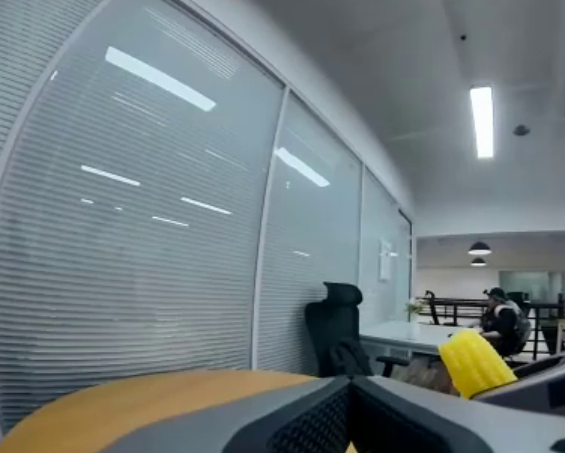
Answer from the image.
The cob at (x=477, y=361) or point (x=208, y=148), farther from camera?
That's point (x=208, y=148).
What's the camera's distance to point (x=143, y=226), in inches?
Its depth is about 33.1 in.
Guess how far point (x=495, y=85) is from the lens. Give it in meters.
Around 1.783 m.
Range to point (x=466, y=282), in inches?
Estimated at 140.4 in.
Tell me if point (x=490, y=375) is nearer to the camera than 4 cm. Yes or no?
No
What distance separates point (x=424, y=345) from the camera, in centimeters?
Somewhere near 116.0 cm.
